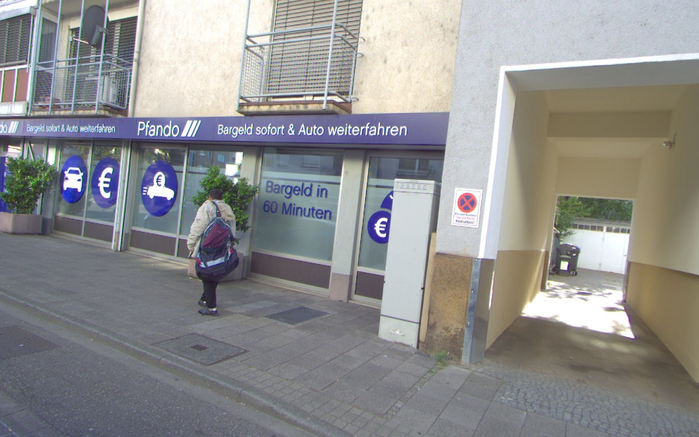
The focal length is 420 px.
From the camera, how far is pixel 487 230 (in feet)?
14.8

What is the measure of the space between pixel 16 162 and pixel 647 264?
49.6 feet

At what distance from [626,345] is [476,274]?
3.71 meters

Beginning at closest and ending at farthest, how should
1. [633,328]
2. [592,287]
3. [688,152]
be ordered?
1. [688,152]
2. [633,328]
3. [592,287]

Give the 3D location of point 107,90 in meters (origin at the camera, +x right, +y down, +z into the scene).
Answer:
(-5.44, -2.76, 9.69)

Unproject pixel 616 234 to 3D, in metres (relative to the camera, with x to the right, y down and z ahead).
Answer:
(16.28, 0.98, 25.41)

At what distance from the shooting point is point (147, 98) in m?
9.64

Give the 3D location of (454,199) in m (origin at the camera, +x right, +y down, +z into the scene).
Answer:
(1.17, -0.20, 4.68)

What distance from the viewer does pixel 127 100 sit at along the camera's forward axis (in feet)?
32.7

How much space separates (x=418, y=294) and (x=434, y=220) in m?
0.85

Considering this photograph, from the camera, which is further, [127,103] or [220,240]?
[127,103]

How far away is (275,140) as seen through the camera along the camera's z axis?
7152 mm

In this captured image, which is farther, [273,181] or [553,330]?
[273,181]

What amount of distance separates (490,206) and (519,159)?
73.5 inches

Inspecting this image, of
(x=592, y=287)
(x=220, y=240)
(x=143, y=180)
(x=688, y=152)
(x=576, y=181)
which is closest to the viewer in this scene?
(x=220, y=240)

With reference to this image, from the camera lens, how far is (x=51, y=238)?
35.9 ft

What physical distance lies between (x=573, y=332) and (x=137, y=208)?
9.41m

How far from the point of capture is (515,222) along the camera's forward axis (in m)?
6.23

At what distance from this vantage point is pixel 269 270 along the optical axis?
25.4 ft

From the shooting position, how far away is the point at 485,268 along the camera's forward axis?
4582mm

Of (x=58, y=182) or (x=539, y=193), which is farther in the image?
(x=58, y=182)

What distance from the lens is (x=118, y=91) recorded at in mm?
9724

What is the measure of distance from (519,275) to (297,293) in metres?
3.84
